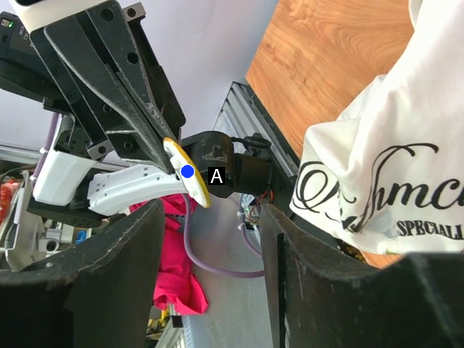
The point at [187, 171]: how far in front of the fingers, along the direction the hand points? 3.6 centimeters
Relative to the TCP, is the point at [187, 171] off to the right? no
